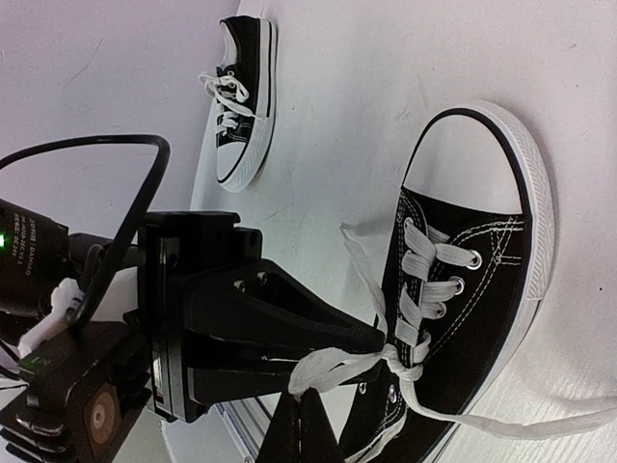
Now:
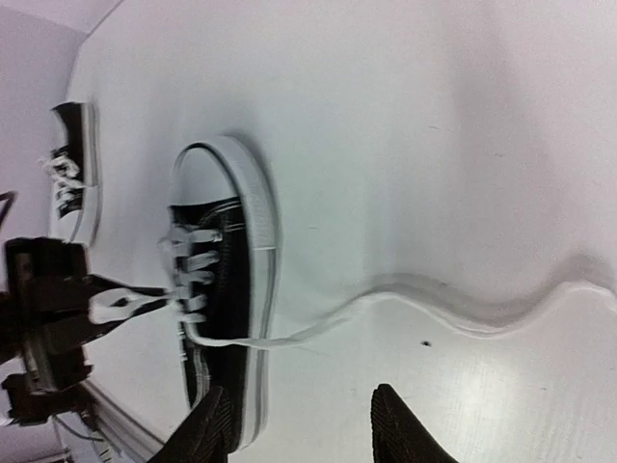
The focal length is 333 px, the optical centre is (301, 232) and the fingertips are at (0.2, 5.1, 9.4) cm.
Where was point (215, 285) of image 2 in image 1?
[445, 325]
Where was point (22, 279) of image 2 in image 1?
[164, 274]
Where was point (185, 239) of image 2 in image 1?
[426, 253]
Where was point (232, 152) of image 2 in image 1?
[519, 142]
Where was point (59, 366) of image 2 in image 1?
[192, 408]
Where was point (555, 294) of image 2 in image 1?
out of view
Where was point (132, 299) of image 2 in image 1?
[348, 363]
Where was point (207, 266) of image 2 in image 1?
[447, 300]
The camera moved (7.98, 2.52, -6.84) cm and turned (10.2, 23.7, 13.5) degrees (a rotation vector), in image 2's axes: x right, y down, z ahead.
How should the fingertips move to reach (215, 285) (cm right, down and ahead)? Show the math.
Same point in image 1: (445, 325)
Lens distortion: too large to triangulate
Depth: about 22.7 cm
Right of the camera: about -6.1 cm
Down from the camera: about 3.8 cm
Offset = (right, down, depth) - fingertips = (-6.1, 3.8, 22.7) - (0.2, 5.1, 9.4) = (-6.3, -1.3, 13.3) cm
If I closed now, would that point be between the fingertips? no
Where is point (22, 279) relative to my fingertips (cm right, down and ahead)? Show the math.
Same point in image 1: (164, 274)
Lens distortion: significant, but it mostly cancels in the depth
Corrected for the turn = (164, 274) rotated by (-10.2, -23.7, -13.5) degrees = (-29, 426)
Parallax in y = 426 - 279 = 147 px
Pixels from centre = 426 - 232 = 194 px
Depth = (focal length * move down - pixels from centre * move ahead) / parallax = (333 * 2.52 - 194 * (-6.84)) / 147 = (839.16 - (-1326.96)) / 147 = 2166.12 / 147 = 14.7 cm
Right of the camera: about -16.5 cm
Down from the camera: about 2.8 cm
Offset = (right, down, depth) - fingertips = (-16.5, 2.8, 14.7) - (0.2, 5.1, 9.4) = (-16.7, -2.3, 5.3) cm
If I closed now, would that point be between the fingertips? no
